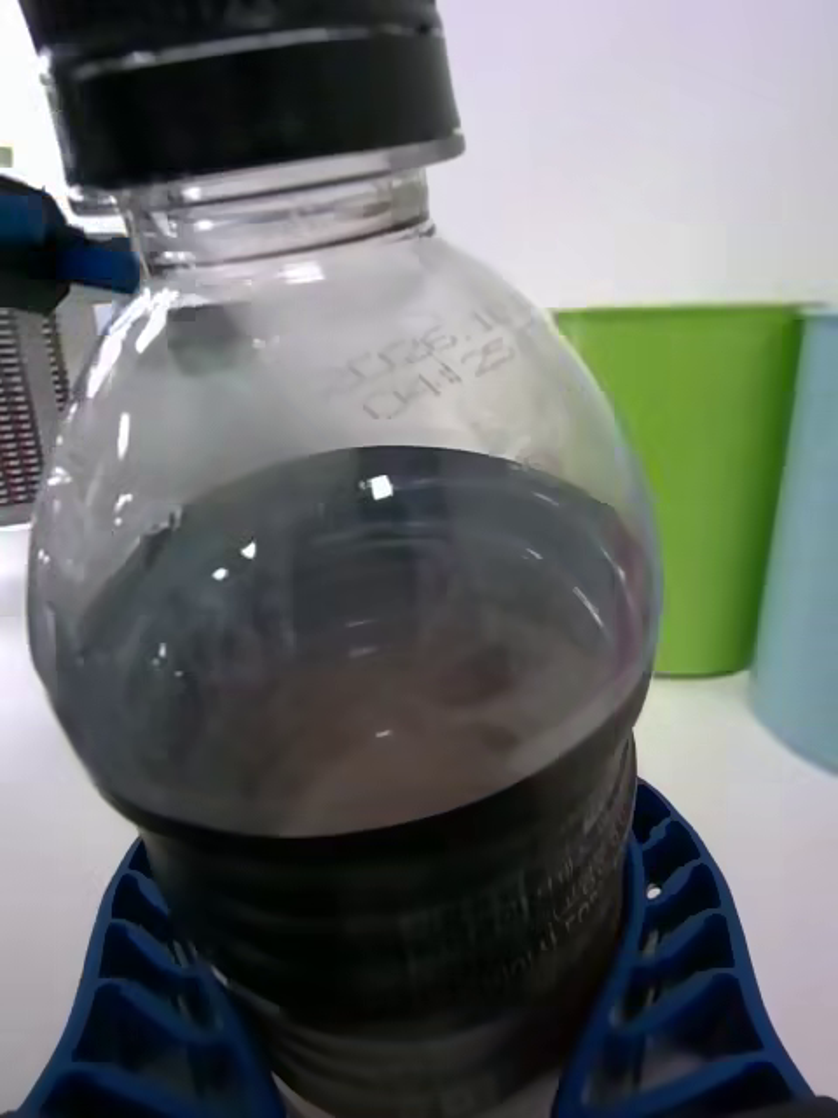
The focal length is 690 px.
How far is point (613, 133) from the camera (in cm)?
60.1
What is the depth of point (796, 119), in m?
0.480
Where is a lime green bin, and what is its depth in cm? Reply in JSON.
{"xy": [707, 413], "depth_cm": 37.1}
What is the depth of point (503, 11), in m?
0.678
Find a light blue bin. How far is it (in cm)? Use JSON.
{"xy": [795, 669], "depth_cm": 35.4}
